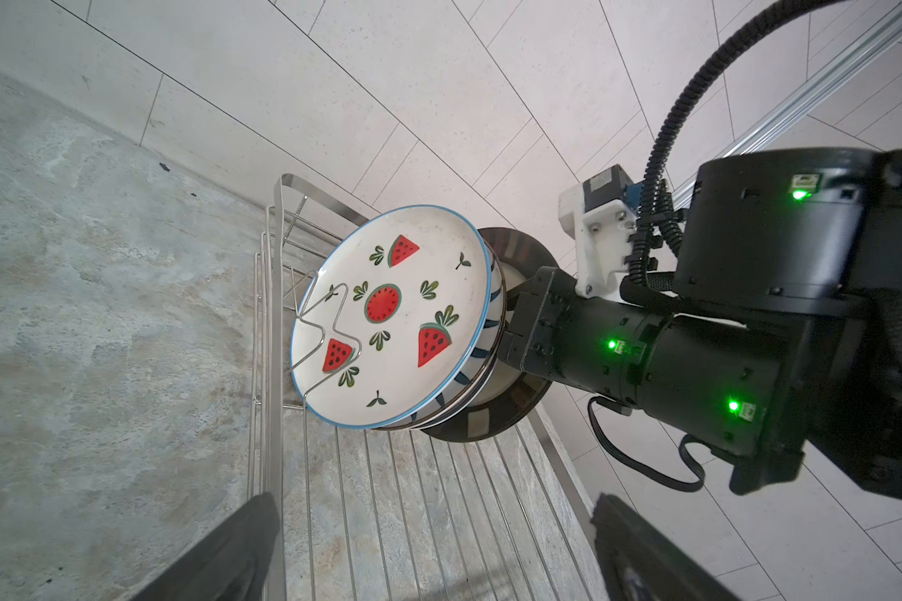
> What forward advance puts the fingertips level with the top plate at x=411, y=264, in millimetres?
approx. 247 mm
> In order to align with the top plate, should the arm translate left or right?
left
